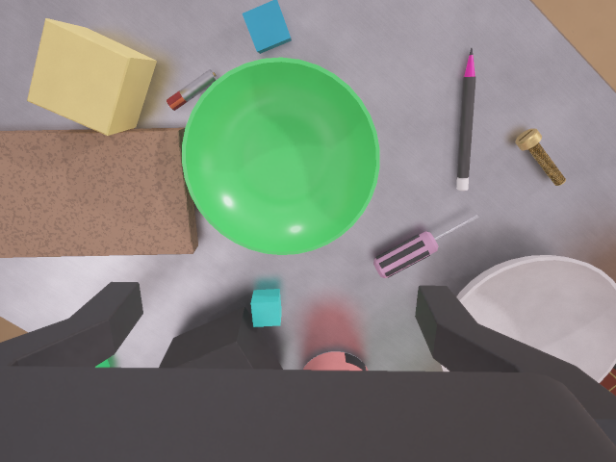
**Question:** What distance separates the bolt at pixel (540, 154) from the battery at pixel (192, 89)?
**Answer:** 0.293 m.

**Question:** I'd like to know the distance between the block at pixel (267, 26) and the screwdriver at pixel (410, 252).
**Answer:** 0.219 m.

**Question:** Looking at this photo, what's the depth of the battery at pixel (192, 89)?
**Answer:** 0.335 m.

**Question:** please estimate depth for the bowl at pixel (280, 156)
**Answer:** 0.361 m.

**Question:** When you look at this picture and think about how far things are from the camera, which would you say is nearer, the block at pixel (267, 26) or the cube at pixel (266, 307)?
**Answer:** The block.

